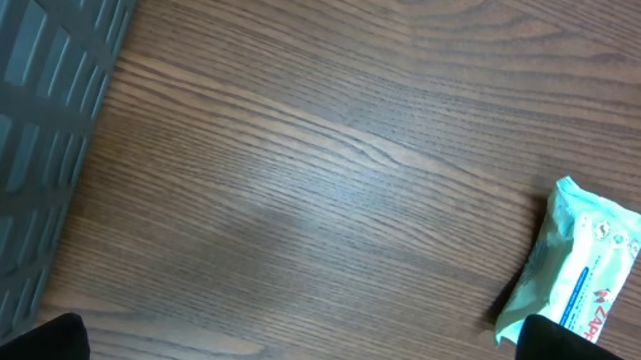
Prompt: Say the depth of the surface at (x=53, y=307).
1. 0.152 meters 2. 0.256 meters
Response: 2. 0.256 meters

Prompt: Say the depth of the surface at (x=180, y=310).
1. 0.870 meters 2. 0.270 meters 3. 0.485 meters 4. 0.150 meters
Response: 2. 0.270 meters

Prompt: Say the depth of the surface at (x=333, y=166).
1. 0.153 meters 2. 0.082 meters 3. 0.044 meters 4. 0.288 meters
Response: 4. 0.288 meters

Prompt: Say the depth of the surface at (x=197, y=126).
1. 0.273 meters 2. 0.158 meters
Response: 1. 0.273 meters

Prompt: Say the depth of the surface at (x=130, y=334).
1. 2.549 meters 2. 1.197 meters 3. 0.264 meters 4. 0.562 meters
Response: 3. 0.264 meters

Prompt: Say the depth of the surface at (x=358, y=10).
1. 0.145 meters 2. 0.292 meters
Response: 2. 0.292 meters

